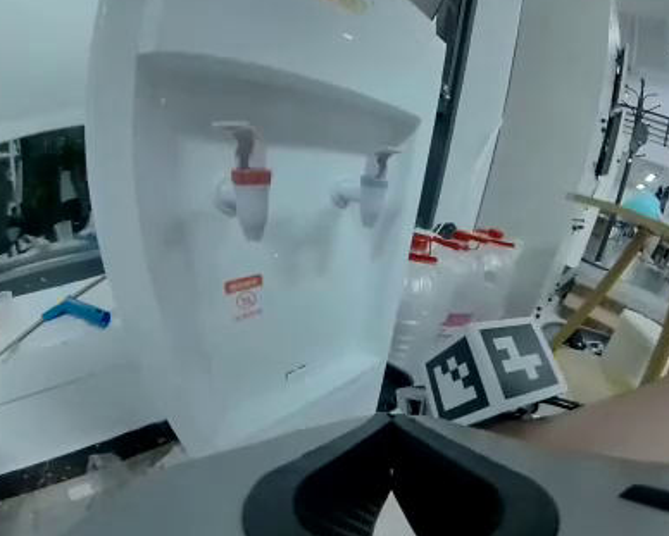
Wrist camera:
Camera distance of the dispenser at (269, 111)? 18.5cm
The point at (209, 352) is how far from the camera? 23.5cm
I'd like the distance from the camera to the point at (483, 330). 15.7cm
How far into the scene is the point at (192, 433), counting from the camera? 21.4cm
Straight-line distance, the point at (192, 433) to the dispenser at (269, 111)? 28.6cm
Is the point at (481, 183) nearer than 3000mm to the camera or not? yes
